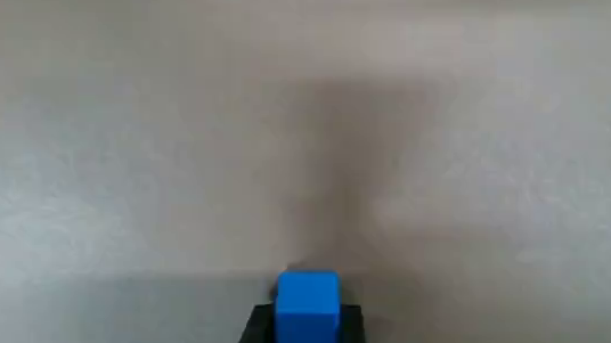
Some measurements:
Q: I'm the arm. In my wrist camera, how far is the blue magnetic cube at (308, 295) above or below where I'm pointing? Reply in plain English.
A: It's 1.7 cm up.
